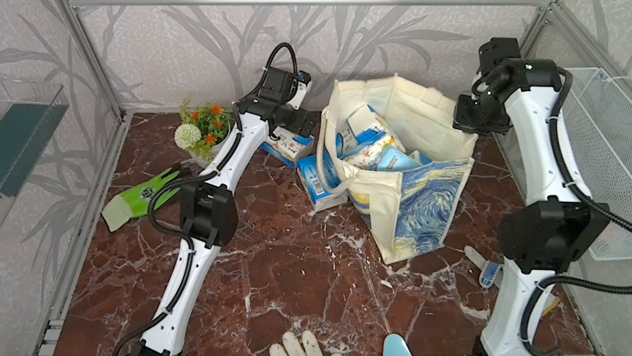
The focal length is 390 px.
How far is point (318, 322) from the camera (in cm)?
83.6
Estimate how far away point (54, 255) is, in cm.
95.2
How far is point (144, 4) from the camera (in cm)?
99.8
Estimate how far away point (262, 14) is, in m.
1.025
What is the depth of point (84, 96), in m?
1.096
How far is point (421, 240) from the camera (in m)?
0.920
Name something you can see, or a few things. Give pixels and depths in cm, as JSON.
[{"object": "white wire basket", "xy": [622, 150], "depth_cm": 65.3}, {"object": "blue dotted white glove", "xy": [482, 264], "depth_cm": 90.5}]
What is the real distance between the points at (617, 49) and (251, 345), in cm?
97.3
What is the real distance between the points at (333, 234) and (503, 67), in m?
0.540
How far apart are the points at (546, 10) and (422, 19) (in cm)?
29.1
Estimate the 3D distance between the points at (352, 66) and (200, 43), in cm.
44.2
